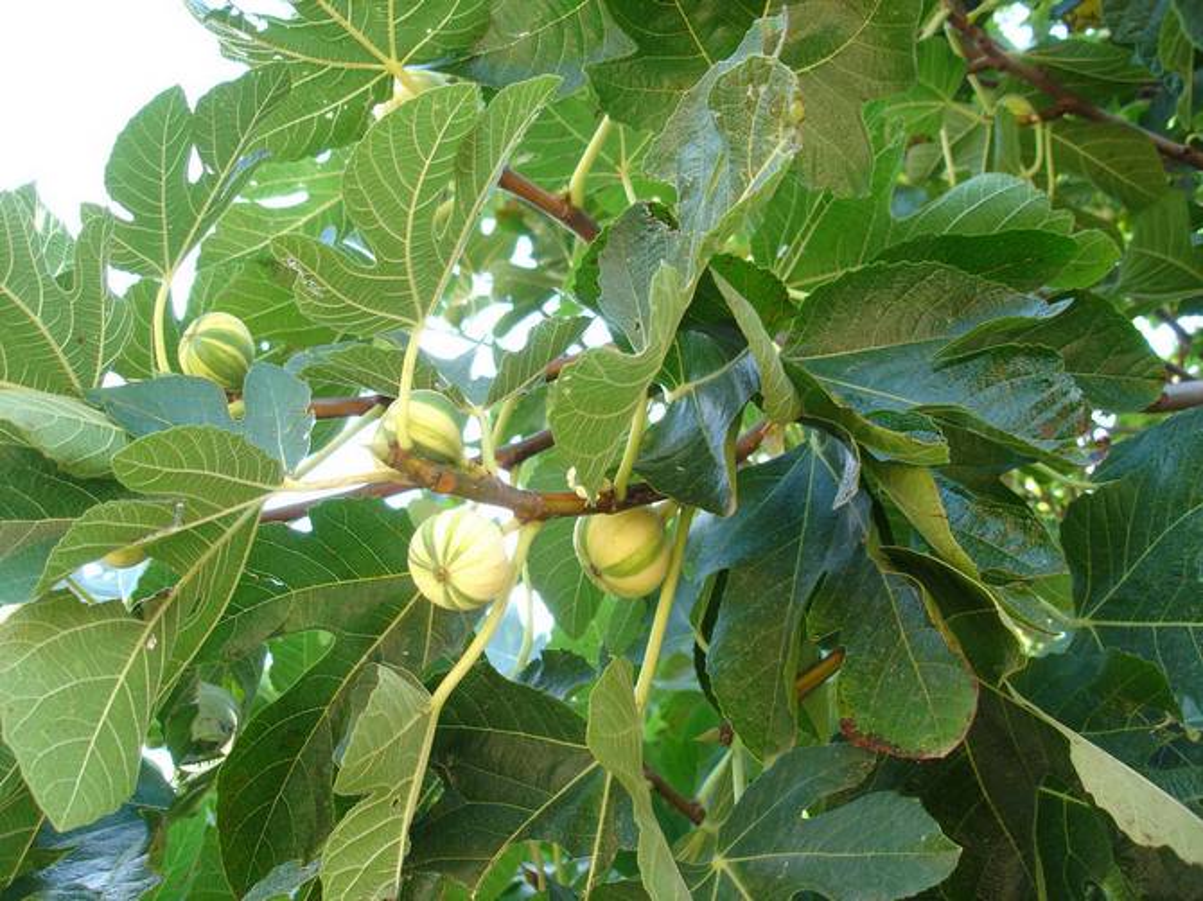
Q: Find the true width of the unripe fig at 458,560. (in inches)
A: Maybe 1.5 inches.
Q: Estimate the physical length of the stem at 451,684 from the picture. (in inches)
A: 5.6 inches.
